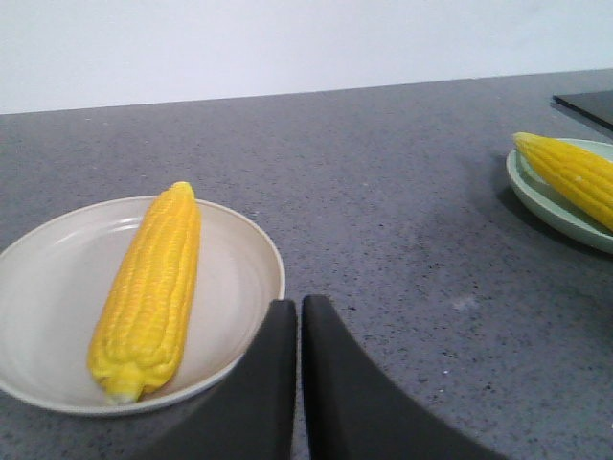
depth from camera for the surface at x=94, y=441 About 247 millimeters from the camera.
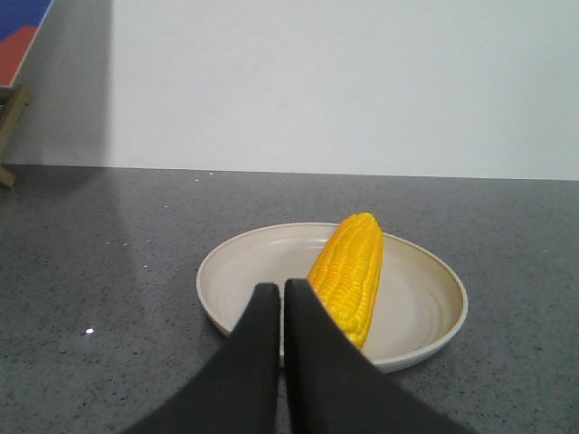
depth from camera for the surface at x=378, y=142 About 658 millimeters from the camera.
